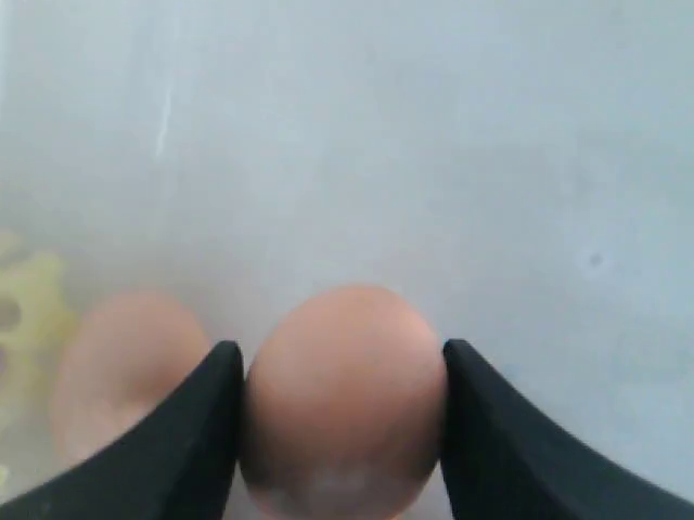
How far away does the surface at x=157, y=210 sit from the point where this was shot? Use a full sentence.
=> The photo places the surface at x=157, y=210 at a depth of 0.168 meters.
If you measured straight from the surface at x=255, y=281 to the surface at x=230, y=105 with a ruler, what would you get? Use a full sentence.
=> The distance separating the surface at x=255, y=281 and the surface at x=230, y=105 is roughly 0.053 meters.
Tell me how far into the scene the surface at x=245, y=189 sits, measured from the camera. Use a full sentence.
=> By my estimate, the surface at x=245, y=189 is 0.159 meters from the camera.
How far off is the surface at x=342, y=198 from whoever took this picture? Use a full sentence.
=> The surface at x=342, y=198 appears at a camera distance of 0.152 meters.
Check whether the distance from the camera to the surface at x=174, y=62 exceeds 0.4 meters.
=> No.
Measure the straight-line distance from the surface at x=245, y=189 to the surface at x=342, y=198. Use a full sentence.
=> The surface at x=342, y=198 lies at a distance from the surface at x=245, y=189 of about 0.030 meters.
